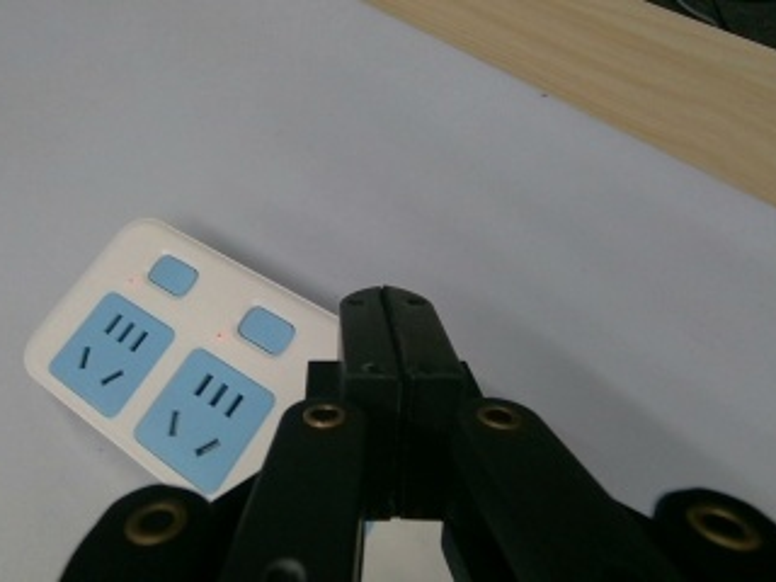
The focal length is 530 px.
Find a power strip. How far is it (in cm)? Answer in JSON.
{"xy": [175, 345], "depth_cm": 17.2}
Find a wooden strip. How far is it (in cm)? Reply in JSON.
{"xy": [721, 100], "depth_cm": 22.4}
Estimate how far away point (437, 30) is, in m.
0.247
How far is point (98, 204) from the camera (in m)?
0.243
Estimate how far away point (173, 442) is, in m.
0.159
